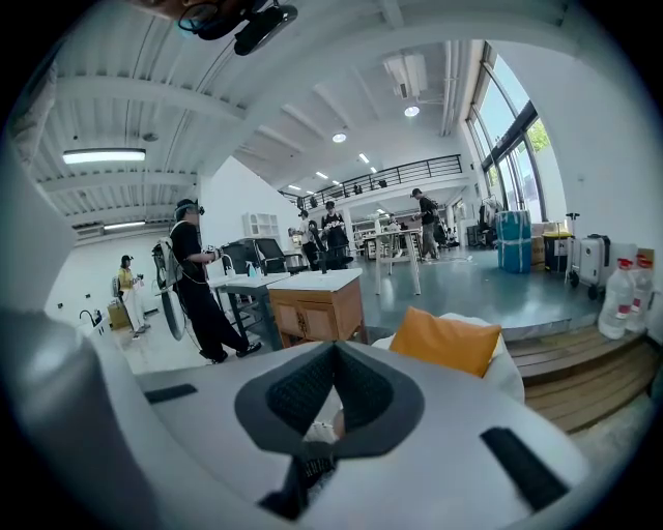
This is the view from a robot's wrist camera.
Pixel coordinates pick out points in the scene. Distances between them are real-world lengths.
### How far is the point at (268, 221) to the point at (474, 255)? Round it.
Around 5.8m.

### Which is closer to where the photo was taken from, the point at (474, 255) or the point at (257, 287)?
The point at (257, 287).

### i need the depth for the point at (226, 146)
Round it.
Around 1.8m.

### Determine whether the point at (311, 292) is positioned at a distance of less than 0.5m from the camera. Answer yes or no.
No.

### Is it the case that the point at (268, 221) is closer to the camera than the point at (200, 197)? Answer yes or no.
No.

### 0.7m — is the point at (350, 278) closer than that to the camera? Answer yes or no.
No.

